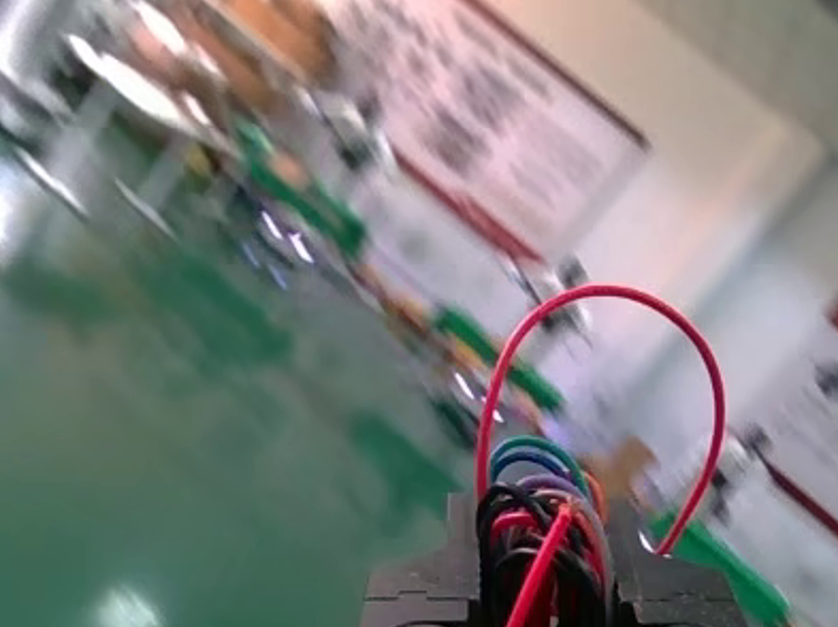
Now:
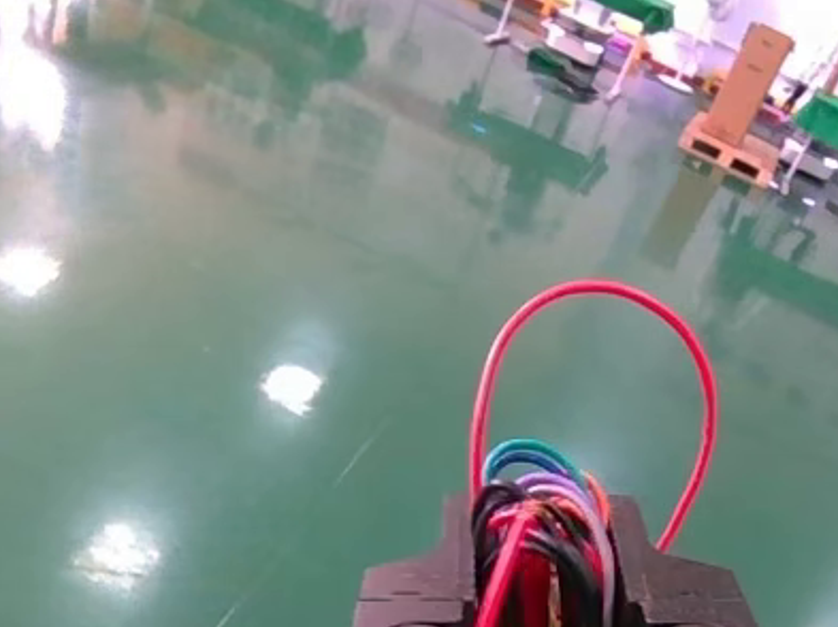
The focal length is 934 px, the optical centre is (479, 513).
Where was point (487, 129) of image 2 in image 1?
[386, 446]
